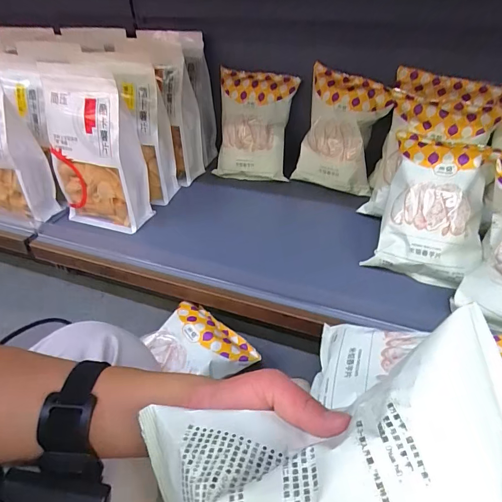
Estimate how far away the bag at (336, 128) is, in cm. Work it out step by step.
Endpoints: (356, 75), (328, 188)
Physical size ≈ 21.7 cm
Size in pixels = √((356 − 328)² + (188 − 75)²) = 116 px
Focal length ≈ 390 px
Depth = focal length × physical size ÷ size in pixels = 390 × 21.7 ÷ 116 = 73.0 cm
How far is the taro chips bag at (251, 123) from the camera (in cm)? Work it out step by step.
Endpoints: (260, 71), (247, 180)
Physical size ≈ 22.2 cm
Size in pixels = √((260 − 247)² + (180 − 71)²) = 110 px
Depth = focal length × physical size ÷ size in pixels = 390 × 22.2 ÷ 110 = 78.7 cm
